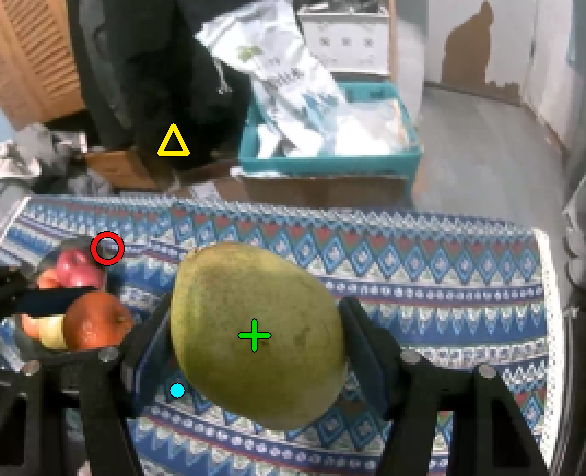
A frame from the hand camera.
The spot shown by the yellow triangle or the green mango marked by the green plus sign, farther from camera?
The spot shown by the yellow triangle.
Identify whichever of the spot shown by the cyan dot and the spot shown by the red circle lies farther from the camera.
The spot shown by the red circle.
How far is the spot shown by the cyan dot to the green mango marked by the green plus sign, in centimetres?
27.3 centimetres.
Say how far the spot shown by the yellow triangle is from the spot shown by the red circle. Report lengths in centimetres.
33.7 centimetres.
